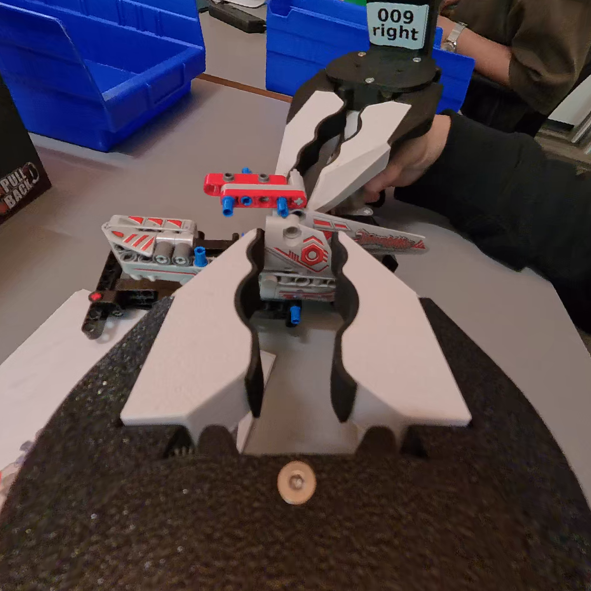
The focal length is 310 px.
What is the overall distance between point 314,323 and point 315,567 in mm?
167

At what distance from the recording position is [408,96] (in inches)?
7.31

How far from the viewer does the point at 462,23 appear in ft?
2.194

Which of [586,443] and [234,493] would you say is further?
[586,443]

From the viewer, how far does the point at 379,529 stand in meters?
0.048

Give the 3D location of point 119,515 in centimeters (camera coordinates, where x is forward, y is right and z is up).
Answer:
(5.0, -2.6, -3.2)

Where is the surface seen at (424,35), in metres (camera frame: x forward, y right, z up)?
(0.194, 0.087, 0.177)

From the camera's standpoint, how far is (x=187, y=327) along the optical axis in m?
0.086

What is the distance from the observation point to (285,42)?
0.388 meters

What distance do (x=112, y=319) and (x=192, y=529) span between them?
0.552ft

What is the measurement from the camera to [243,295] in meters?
0.099

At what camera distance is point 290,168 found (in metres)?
0.163

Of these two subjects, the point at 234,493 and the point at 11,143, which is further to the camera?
the point at 11,143

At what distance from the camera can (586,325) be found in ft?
0.977

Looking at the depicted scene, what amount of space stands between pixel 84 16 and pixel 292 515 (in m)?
0.546

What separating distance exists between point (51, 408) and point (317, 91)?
0.237 meters

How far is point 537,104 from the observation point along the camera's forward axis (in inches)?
26.15

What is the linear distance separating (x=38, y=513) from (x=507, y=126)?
103.4 cm

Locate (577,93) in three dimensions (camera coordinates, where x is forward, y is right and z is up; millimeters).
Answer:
(2788, 2691, 1957)

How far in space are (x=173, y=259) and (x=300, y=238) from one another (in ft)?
0.196
